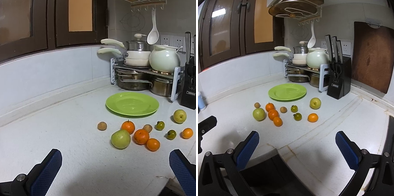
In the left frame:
How wide should I open the fingers to get around the large green apple at (121, 138) (inches)? 2
How far is the empty green plate at (132, 104) away from the large green apple at (121, 138) (inches)? 11
What is the Euclidean distance between the black knife block at (191, 85) and the yellow-green apple at (179, 116) (inches)? 8
Where along the depth axis is the pot rack at (144, 71), counting from the camera (inches)? 24
what depth is the yellow-green apple at (179, 116) at
I need it in inches. 16
